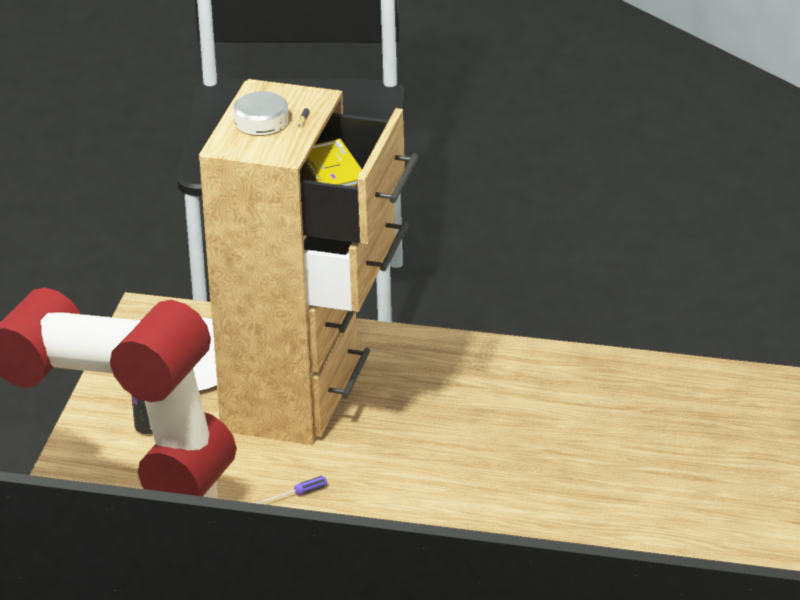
Find out if the screwdriver located at x=304, y=487 is farther than 300 centimeters from the camera
(a) No
(b) Yes

(b)

How far from the surface at x=401, y=215 is the screwdriver located at x=304, y=487?
(a) 335 centimeters
(b) 202 centimeters

(b)

Is the can located at x=261, y=113 nearer than 270 centimeters to the camera or not?
(a) Yes
(b) No

(b)

Estimate how far from the lens the surface at x=307, y=400 is.
(a) 891 centimeters
(b) 489 centimeters

(b)

I want to know how far the surface at x=401, y=215 is from the camera.
(a) 1202 centimeters
(b) 678 centimeters
(c) 383 centimeters

(b)

How much more depth does the surface at x=388, y=316 have than the surface at x=354, y=279?
(a) 148 centimeters
(b) 101 centimeters

(a)

